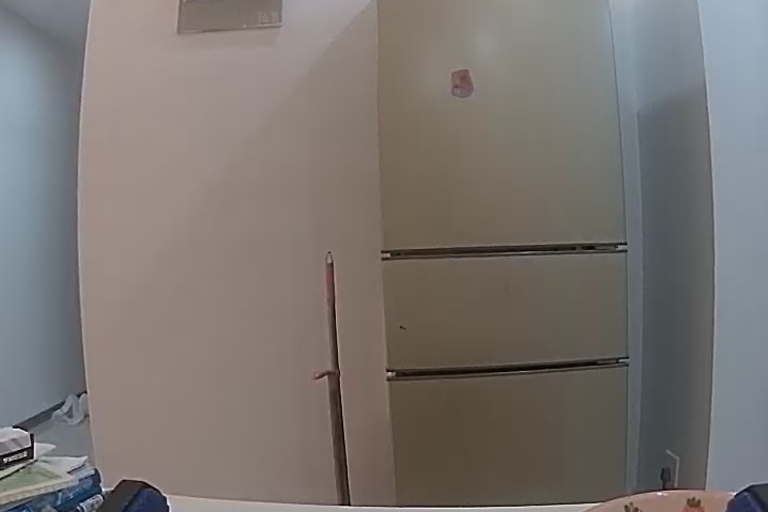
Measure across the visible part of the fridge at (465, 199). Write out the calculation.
Physical size ≈ 51.4 cm
Edges: (381, 201), (622, 196)
Size in the image = √((622 − 381)² + (201 − 196)²) = 241 px
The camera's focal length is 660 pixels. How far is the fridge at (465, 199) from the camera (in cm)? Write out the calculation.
Depth = focal length × physical size / size in the image = 660 × 51.4 / 241 = 140.8 cm
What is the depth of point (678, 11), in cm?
154.5
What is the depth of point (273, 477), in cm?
180.5
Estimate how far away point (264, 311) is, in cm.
179.6
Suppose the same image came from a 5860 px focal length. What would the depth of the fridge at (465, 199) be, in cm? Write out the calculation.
Depth = focal length × physical size / size in the image = 5860 × 51.4 / 241 = 1249.8 cm
